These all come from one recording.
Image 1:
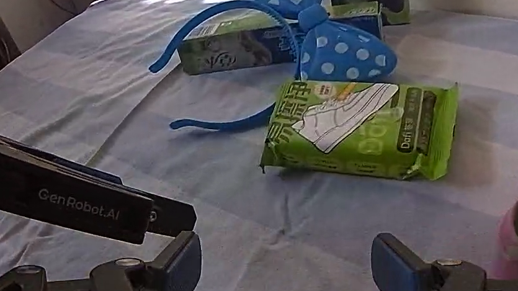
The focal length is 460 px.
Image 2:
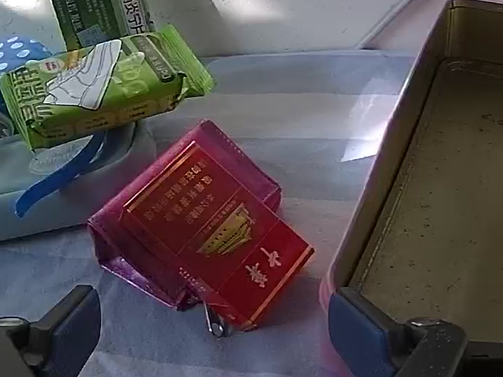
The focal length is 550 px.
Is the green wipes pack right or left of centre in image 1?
Right.
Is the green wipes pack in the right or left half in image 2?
Left.
